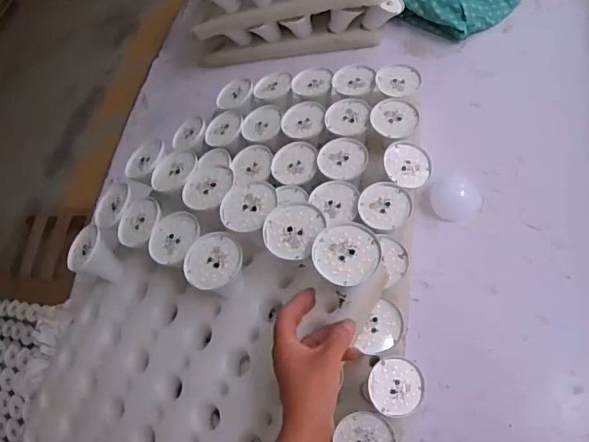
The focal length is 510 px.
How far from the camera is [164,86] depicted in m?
1.03

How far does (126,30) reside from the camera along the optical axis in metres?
2.59

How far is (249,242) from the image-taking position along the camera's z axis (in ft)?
1.95

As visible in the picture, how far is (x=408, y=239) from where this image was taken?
681 millimetres

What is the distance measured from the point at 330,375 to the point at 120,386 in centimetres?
31.3

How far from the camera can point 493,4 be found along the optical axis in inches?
31.35

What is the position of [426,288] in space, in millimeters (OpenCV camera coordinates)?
(172, 89, 641)

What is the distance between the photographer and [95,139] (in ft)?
7.33

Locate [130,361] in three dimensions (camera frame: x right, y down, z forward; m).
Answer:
(-0.215, 0.168, 0.599)

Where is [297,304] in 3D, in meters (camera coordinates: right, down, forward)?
(0.001, 0.081, 0.495)

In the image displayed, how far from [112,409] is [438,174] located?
55.5 centimetres

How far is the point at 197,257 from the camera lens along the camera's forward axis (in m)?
0.55

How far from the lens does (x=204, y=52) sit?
3.322 ft

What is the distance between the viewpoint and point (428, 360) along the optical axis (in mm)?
593
